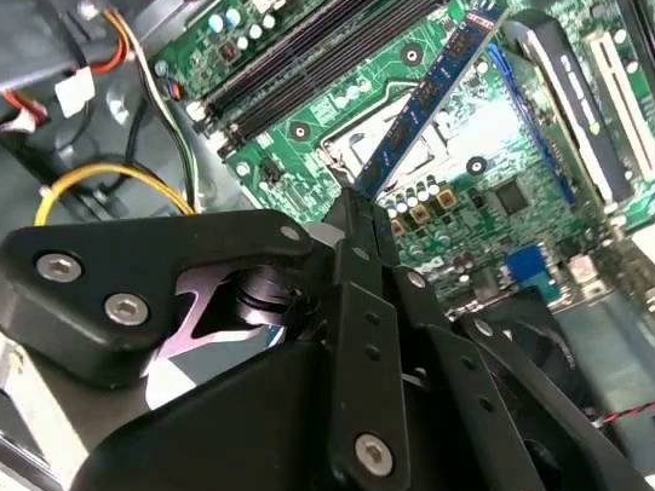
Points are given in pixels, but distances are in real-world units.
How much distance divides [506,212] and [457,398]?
0.777ft

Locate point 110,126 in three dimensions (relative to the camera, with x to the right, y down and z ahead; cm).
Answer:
(-13.7, -7.5, 30.1)

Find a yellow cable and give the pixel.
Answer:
[113,168]

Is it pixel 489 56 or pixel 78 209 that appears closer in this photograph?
pixel 489 56

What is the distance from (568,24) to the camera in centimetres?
24.5

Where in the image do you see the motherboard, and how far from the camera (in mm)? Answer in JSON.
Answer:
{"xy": [506, 196], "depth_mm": 292}

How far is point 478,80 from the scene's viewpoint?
0.261 metres

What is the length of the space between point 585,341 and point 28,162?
1.153 ft

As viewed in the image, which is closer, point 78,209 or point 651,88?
point 651,88

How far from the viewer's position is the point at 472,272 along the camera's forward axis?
323 millimetres

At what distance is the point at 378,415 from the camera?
7.1 cm

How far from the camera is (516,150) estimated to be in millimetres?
280

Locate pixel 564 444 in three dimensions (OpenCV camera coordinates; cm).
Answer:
(4.8, 4.1, 9.7)

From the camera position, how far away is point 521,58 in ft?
0.687

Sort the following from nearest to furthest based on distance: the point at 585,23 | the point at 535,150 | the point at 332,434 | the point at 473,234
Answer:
the point at 332,434 < the point at 585,23 < the point at 535,150 < the point at 473,234

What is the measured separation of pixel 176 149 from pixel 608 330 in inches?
10.73

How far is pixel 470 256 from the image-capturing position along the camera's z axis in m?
0.317

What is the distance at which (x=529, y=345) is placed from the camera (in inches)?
9.59

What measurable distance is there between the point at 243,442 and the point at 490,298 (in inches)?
10.70
